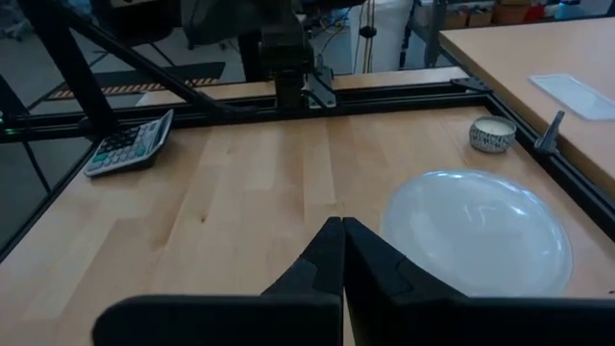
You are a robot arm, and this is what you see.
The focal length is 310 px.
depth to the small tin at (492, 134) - 0.452 meters.
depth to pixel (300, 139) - 0.535 meters.
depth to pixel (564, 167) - 0.414 meters.
